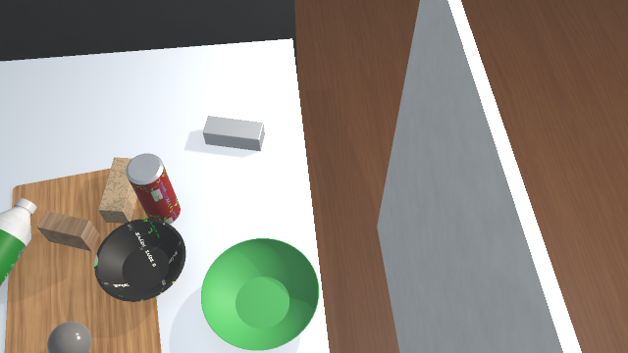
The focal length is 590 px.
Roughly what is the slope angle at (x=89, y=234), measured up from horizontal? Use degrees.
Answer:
90°
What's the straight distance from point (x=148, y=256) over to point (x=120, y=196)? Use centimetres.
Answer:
10.5cm
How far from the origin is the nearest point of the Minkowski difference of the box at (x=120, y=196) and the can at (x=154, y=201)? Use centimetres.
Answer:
2.4cm
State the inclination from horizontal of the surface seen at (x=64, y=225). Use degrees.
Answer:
0°
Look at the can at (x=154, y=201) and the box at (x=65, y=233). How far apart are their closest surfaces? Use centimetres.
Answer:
7.8cm
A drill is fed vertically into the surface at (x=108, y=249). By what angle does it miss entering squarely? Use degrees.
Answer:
51°
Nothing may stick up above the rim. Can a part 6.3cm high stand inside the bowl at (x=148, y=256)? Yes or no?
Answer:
No
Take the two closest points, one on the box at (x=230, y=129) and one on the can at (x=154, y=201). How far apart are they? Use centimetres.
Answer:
11.9cm
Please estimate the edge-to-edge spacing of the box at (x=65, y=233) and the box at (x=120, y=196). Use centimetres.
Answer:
2.3cm
